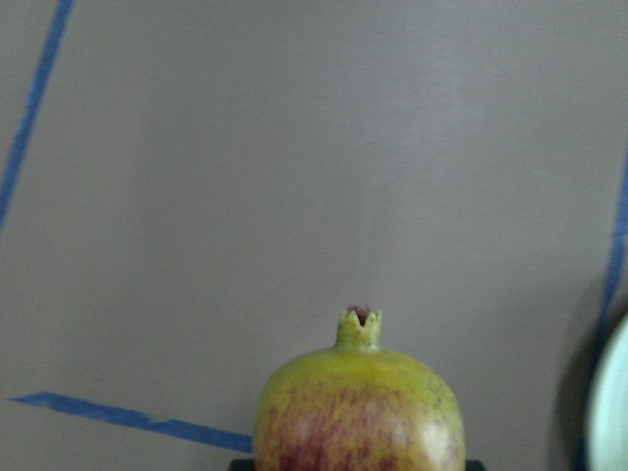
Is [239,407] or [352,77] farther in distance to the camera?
[352,77]

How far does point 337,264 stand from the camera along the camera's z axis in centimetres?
29.3

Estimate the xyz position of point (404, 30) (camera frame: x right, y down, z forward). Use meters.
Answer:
(0.061, -0.140, 0.311)

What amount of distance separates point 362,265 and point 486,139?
119 mm

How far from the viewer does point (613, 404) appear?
0.272 meters

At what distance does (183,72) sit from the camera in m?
0.304

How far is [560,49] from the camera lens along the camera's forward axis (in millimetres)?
313

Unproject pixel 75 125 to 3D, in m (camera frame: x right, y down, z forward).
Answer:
(-0.158, -0.072, 0.298)

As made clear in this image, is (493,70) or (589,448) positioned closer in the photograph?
(589,448)

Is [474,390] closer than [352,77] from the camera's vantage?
Yes

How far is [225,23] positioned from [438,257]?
213 millimetres

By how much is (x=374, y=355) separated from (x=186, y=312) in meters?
0.167

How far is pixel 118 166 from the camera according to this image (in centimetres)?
29.6

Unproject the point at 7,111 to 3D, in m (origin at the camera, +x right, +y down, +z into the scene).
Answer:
(-0.203, -0.081, 0.297)

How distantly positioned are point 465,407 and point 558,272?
107mm

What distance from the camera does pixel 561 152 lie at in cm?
30.5

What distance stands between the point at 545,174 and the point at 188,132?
239 millimetres

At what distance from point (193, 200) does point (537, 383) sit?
24.9 centimetres

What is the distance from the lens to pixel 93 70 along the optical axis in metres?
0.302

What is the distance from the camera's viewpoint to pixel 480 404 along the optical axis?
0.286 metres

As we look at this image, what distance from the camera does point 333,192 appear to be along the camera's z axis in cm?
29.8
